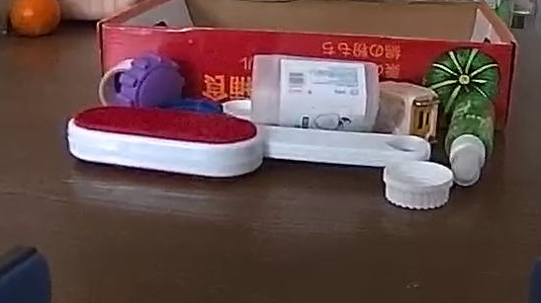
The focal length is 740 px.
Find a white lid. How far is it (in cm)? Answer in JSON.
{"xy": [416, 185], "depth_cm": 41.3}
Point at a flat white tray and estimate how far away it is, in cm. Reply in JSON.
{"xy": [349, 149], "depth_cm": 45.9}
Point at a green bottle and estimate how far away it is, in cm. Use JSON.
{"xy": [463, 106], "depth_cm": 51.8}
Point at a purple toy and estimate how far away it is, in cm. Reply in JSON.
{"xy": [146, 81], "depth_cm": 53.3}
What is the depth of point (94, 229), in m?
0.379
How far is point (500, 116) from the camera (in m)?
0.557
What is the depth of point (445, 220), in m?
0.398
